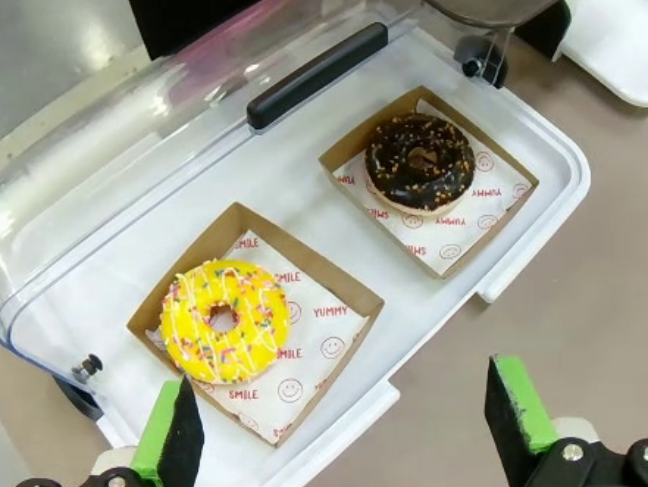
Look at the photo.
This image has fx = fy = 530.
(1) From this vantage point, how far off is the yellow donut located at (225, 321)? Measure in cm.
Solution: 38.1 cm
(2) What is the depth value of the spot at (403, 186)? Measure in cm.
Solution: 42.3 cm
(3) Work out how far the spot at (334, 461) is from the camera's viewpoint. Measure in cm.
Solution: 36.4 cm
(4) distance from camera to the spot at (487, 265)? Measure in cm.
Solution: 41.6 cm
